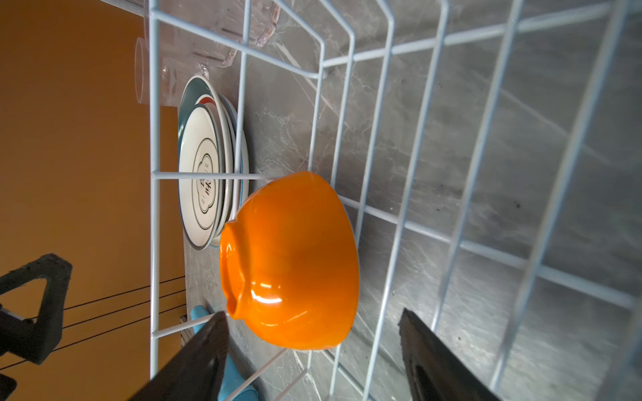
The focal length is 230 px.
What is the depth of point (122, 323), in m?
0.524
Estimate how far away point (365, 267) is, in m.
0.165
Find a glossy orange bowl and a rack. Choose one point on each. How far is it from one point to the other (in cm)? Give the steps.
Glossy orange bowl: pixel (288, 248), depth ≈ 11.5 cm
Rack: pixel (571, 17), depth ≈ 8.9 cm
Gap in the image plane ≈ 14.7 cm
Depth gap = 11.5 - 8.9 = 2.6 cm
Total distance = √(gap in the image plane² + depth gap²) = √(14.7² + 2.6²) = 14.9 cm
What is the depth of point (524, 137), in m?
0.100
